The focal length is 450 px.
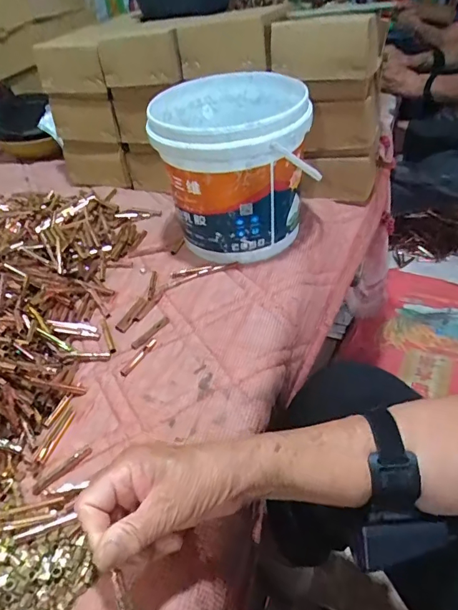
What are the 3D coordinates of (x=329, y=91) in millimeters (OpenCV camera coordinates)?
(141, -302, 640)

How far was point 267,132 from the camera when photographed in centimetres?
51.4

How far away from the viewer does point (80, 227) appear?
698 mm

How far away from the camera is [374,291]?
1.075 m

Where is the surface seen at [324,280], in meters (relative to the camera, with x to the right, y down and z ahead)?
(0.142, -0.036, 0.670)

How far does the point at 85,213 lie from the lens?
2.435 ft

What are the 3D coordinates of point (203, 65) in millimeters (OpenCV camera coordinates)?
(-37, -351, 665)

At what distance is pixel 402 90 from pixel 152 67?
2.670 feet

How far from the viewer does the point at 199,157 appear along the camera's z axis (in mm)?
528

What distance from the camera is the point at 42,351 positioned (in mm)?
524

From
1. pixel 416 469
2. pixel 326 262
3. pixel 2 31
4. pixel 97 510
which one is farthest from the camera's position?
pixel 2 31

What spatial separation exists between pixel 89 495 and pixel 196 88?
0.550 m

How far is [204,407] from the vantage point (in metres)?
0.454

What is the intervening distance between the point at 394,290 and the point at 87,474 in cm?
108.0

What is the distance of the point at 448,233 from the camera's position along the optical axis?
149.7 cm

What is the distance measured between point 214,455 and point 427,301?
1105mm

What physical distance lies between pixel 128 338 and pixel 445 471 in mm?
359

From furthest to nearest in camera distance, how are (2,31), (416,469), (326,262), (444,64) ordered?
(444,64) → (2,31) → (326,262) → (416,469)

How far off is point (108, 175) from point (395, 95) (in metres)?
0.840

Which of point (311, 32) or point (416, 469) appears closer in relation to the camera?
point (416, 469)

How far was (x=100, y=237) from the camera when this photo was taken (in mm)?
686

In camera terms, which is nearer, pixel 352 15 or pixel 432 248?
pixel 352 15

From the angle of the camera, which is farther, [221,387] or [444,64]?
[444,64]
